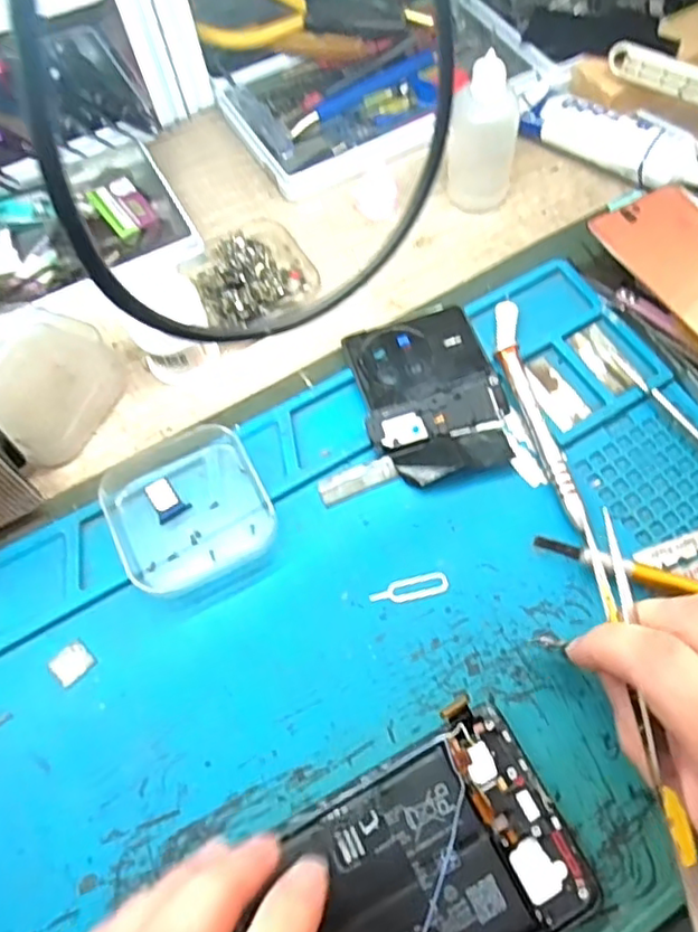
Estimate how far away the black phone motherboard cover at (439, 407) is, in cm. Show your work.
Edge pixels: (413, 318), (458, 473)
Real span ≈ 7.6 cm
Apparent span = √((458 - 413)² + (473 - 318)²) = 161 px
Focal length ≈ 710 px
Distance = focal length × real span / apparent span = 710 × 7.6 / 161 = 33.5 cm
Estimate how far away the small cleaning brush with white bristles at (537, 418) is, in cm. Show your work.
Edge pixels: (502, 300), (579, 532)
Real span ≈ 11.3 cm
Apparent span = √((579 - 502)² + (532 - 300)²) = 244 px
Distance = focal length × real span / apparent span = 710 × 11.3 / 244 = 32.9 cm
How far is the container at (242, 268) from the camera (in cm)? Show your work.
Edge pixels: (209, 324), (316, 267)
Real span ≈ 6.3 cm
Apparent span = √((316 - 209)² + (324 - 267)²) = 121 px
Distance = focal length × real span / apparent span = 710 × 6.3 / 121 = 37.0 cm
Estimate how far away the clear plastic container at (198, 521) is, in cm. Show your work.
Edge pixels: (114, 545), (260, 479)
Real span ≈ 6.8 cm
Apparent span = √((260 - 114)² + (545 - 479)²) = 160 px
Distance = focal length × real span / apparent span = 710 × 6.8 / 160 = 30.2 cm
